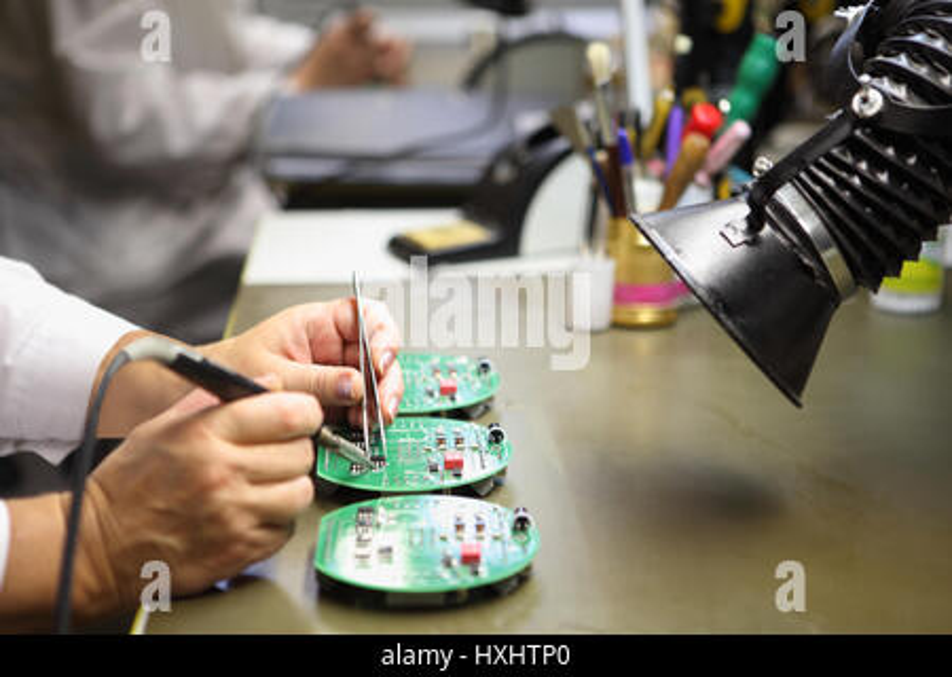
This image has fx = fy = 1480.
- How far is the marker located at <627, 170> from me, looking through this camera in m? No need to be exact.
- Roughly 1.4 metres.
